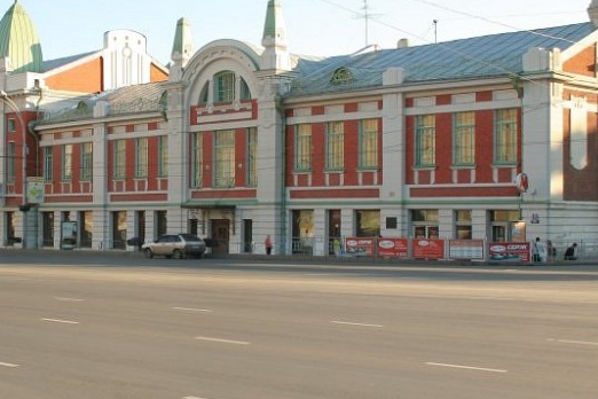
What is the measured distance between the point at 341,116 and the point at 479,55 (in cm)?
756

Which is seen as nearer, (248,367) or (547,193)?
(248,367)

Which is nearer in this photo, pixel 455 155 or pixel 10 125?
pixel 455 155

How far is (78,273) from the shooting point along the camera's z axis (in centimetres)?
3512

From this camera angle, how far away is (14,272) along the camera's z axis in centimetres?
3575

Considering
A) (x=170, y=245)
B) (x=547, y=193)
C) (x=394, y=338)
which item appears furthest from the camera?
(x=170, y=245)

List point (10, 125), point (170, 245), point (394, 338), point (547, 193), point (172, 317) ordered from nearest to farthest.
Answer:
1. point (394, 338)
2. point (172, 317)
3. point (547, 193)
4. point (170, 245)
5. point (10, 125)

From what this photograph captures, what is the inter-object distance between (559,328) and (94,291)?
41.2 feet

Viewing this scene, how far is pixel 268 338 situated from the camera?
51.1ft

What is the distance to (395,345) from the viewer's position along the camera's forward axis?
14.8 meters

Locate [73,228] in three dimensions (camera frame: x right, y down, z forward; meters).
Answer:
(-15.43, 2.00, 68.63)

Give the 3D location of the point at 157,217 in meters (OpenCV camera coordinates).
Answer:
(-8.93, 1.12, 63.72)

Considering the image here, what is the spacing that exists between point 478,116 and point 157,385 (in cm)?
4029

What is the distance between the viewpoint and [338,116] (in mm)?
54391

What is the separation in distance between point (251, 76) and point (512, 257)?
1941 centimetres

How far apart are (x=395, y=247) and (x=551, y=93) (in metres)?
10.1

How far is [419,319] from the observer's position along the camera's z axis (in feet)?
61.8

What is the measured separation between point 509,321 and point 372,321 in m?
2.42

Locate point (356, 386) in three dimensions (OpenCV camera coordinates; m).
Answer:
(0.63, 2.05, 11.17)

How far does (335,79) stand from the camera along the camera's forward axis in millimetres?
54890

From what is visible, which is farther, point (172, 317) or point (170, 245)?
point (170, 245)

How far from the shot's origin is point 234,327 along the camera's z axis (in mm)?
17215

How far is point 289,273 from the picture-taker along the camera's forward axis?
3667 centimetres
